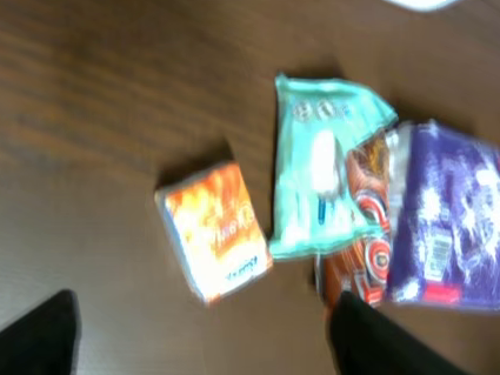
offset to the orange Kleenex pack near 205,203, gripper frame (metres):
right 0.001, down 0.042 and forward 0.125
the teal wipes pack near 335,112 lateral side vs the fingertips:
right
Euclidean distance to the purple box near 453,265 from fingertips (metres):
0.253
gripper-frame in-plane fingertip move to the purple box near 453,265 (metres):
right 0.179 and down 0.105
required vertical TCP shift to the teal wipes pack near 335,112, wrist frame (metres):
up 0.001
